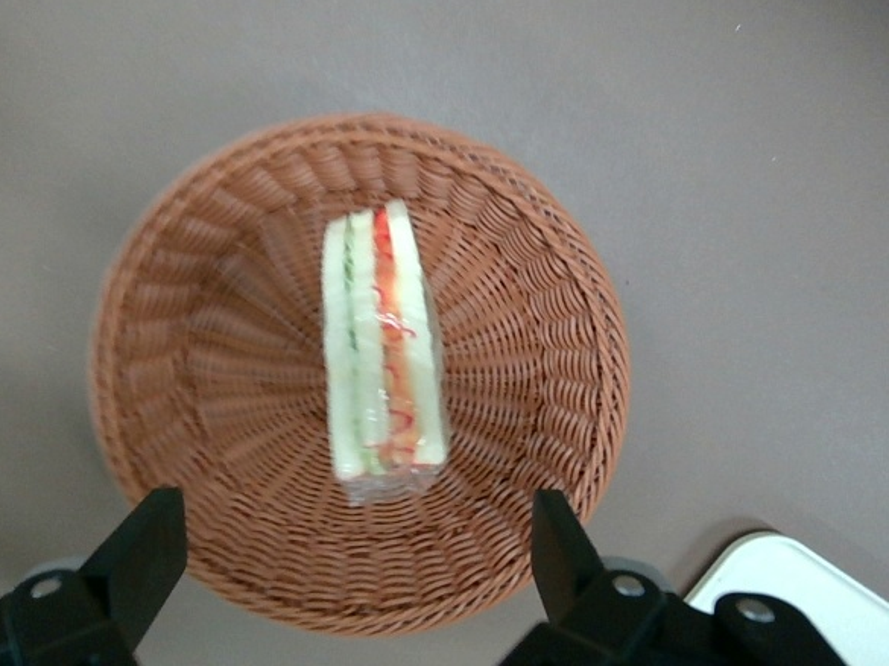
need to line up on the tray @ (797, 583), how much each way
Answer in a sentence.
Lining the jaws up with the tray requires a translation of 27.5 centimeters right and 16.8 centimeters down.
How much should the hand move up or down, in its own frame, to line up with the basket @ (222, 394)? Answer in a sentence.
The gripper's vertical error to the basket @ (222, 394), expressed in its own frame, is 3.3 centimeters down.
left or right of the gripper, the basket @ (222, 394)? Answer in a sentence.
For alignment with the basket, the direction of travel is left.
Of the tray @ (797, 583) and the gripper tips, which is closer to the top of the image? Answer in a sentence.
The gripper tips are nearer the top of the image than the tray @ (797, 583).
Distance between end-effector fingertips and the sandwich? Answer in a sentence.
The straight-line distance between the gripper tips and the sandwich is 11.0 centimeters.
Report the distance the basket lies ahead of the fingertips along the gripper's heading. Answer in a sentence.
Along the gripper's pointing direction, the basket lies ahead of the fingertips by 19.7 centimeters.
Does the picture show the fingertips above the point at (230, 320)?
No.
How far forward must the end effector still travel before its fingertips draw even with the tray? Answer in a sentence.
Counting only the direction the gripper points, the tray is ahead of the jaw tips by 20.3 centimeters.
